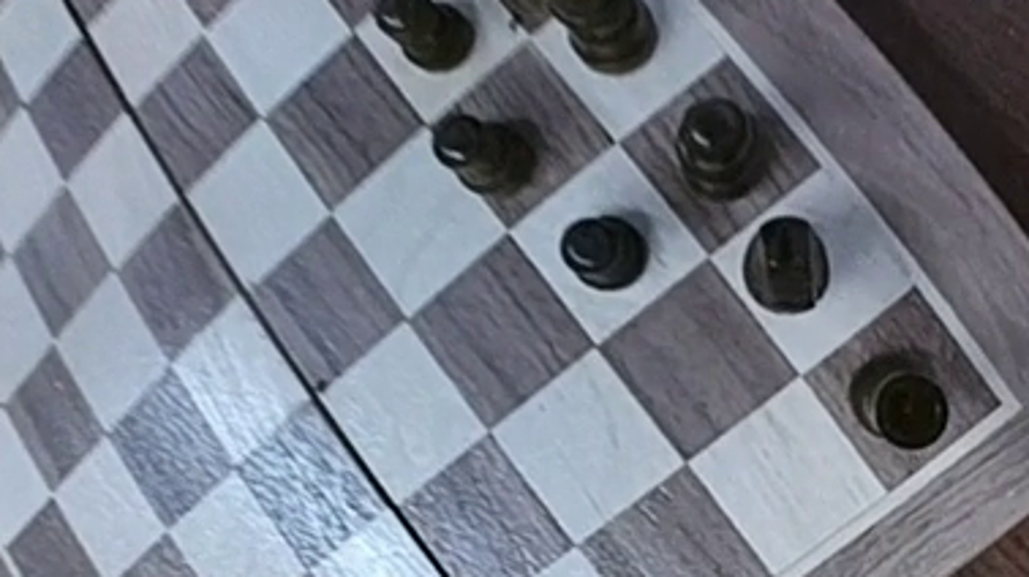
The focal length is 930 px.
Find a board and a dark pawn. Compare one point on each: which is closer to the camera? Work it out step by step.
Board: pixel (289, 458), depth: about 20.8 cm
Dark pawn: pixel (785, 268), depth: about 14.7 cm
Compare the depths: 14.7 < 20.8
Answer: dark pawn
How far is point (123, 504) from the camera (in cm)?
22.0
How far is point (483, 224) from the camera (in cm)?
19.6
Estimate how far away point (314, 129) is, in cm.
20.3
